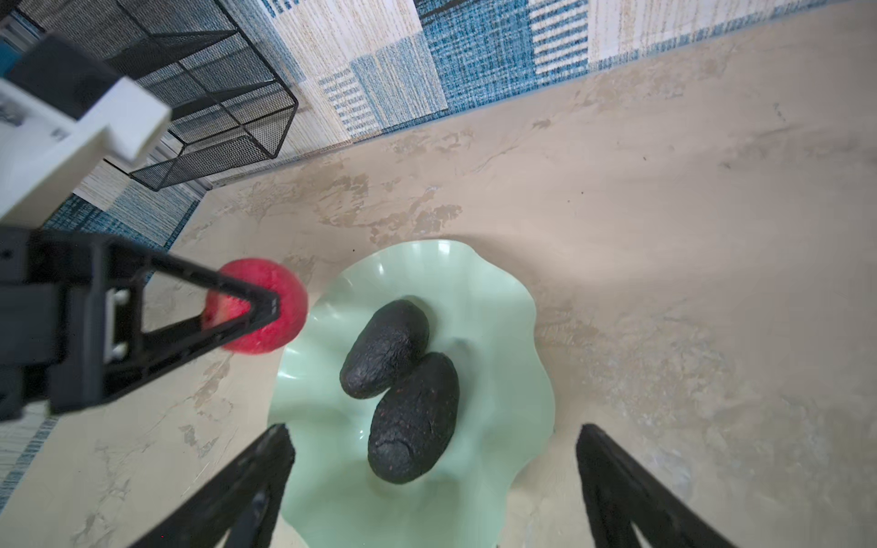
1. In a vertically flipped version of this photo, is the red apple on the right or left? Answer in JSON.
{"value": "left"}
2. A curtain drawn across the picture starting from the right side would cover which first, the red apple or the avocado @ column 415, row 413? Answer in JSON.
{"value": "the avocado"}
